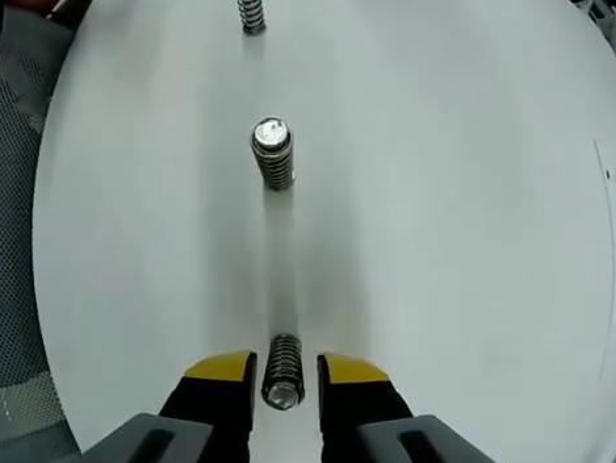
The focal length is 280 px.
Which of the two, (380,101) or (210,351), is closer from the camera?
(210,351)

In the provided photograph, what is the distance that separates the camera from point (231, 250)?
144 millimetres

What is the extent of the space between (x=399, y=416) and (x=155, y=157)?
0.176 metres

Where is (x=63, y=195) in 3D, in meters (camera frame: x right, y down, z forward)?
(-0.172, -0.027, 0.140)

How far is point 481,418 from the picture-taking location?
0.469 ft

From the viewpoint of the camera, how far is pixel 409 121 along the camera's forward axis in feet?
0.522

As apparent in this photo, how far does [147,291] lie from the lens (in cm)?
13.9

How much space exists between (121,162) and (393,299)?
185mm

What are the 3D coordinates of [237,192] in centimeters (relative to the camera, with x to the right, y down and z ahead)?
(-3.8, -2.1, 14.8)

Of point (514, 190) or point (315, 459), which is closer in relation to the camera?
point (315, 459)

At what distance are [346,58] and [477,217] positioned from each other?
0.135 m

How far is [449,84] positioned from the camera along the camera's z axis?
6.52 inches

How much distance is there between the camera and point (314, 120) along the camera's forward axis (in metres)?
0.155

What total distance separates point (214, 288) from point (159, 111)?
119mm

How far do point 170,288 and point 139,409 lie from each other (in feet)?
0.298

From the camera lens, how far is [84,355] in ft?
0.425

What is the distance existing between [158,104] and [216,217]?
0.296ft

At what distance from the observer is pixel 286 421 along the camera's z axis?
0.136m

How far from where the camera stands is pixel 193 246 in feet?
0.470

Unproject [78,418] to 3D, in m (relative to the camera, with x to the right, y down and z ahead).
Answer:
(-0.174, 0.148, 0.122)
